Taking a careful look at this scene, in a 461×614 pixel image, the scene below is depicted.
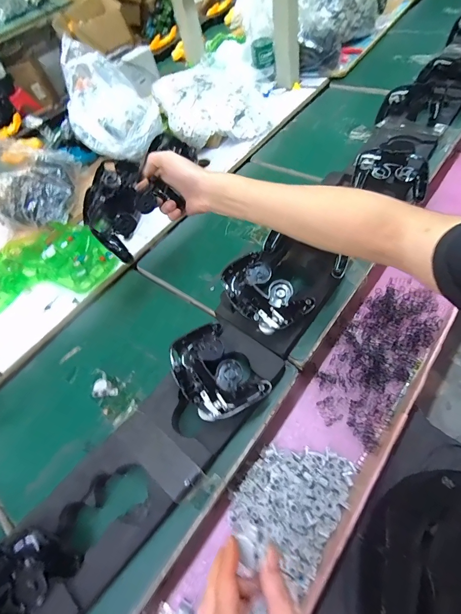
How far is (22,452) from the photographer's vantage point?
1.528ft

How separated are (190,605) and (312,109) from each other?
1.096 metres

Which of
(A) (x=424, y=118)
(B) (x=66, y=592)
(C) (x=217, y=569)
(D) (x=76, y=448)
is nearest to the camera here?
(C) (x=217, y=569)

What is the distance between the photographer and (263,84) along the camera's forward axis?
3.174 feet

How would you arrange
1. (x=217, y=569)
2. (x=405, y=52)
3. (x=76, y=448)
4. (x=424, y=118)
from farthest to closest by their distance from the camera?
1. (x=405, y=52)
2. (x=424, y=118)
3. (x=76, y=448)
4. (x=217, y=569)

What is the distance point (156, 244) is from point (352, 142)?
1.780 ft

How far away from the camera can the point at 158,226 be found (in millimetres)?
711

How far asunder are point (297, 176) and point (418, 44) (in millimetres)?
736

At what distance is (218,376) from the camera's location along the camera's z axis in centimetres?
42.0

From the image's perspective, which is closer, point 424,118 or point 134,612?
point 134,612

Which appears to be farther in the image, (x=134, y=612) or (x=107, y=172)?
(x=107, y=172)

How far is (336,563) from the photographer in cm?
38.7

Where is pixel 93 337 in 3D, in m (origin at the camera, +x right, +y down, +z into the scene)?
(-0.250, 0.056, 0.579)

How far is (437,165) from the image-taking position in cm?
67.9

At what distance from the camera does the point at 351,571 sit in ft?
1.439

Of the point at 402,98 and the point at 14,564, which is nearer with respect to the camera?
the point at 14,564

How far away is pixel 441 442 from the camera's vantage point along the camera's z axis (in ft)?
1.737

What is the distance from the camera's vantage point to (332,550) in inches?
15.78

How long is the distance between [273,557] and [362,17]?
4.425 feet

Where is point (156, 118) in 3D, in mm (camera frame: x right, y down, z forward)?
(-186, -474, 802)

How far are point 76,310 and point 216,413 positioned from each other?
0.372 metres

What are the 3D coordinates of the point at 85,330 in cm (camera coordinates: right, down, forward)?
(-26.7, 4.4, 58.8)

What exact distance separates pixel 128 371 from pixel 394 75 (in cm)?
108.8
